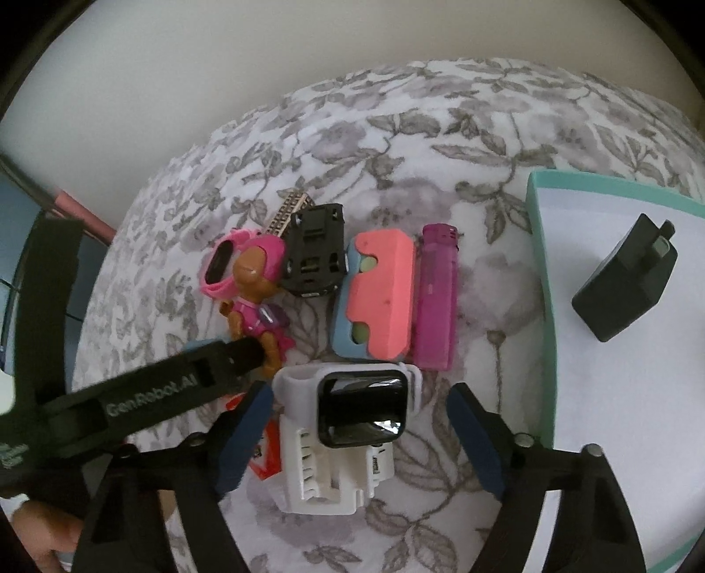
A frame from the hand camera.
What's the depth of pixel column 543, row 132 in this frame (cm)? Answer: Depth: 14.3 cm.
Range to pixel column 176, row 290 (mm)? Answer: It's 241 mm away.
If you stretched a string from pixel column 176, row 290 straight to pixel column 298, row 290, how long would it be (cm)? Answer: Close to 19.5 cm.
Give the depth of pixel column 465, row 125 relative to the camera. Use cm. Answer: It's about 17.1 cm away.
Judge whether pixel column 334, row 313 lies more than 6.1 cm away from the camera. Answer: yes
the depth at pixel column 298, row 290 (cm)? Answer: 13.4 cm.
